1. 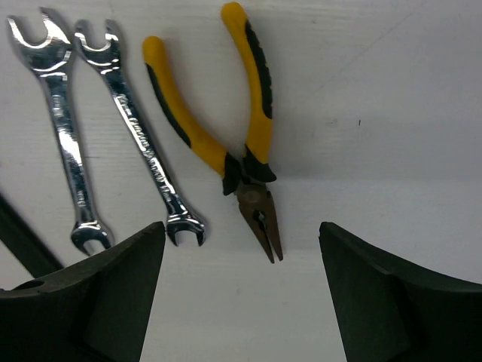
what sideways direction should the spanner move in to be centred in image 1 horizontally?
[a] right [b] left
a

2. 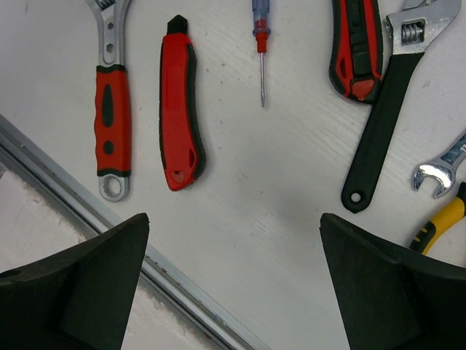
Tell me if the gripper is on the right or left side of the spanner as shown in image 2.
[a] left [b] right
a

